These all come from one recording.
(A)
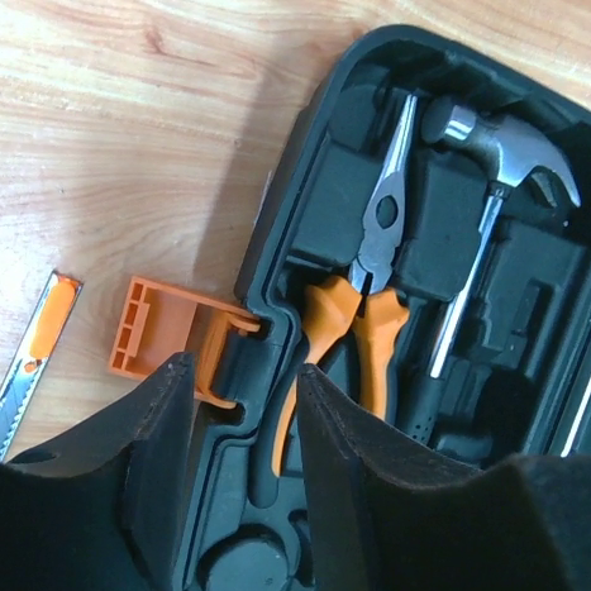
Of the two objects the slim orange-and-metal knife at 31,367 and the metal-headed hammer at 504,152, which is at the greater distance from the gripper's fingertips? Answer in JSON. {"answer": "metal-headed hammer"}
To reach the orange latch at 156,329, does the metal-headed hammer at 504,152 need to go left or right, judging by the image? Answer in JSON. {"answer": "left"}
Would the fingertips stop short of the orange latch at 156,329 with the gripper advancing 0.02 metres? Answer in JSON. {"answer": true}
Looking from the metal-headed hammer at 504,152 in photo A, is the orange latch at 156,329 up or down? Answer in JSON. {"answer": "down"}
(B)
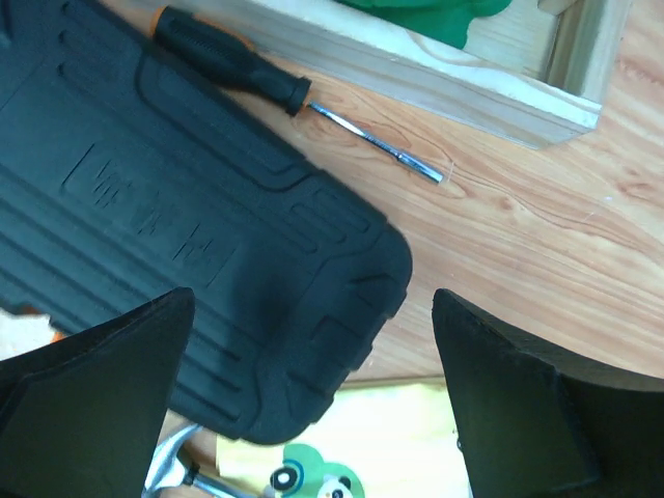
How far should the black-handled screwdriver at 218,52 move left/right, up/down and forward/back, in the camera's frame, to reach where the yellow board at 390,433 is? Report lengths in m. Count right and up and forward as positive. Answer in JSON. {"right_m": 0.102, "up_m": -0.229, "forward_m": 0.033}
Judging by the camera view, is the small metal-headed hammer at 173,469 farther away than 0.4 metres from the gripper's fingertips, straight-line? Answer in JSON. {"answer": false}
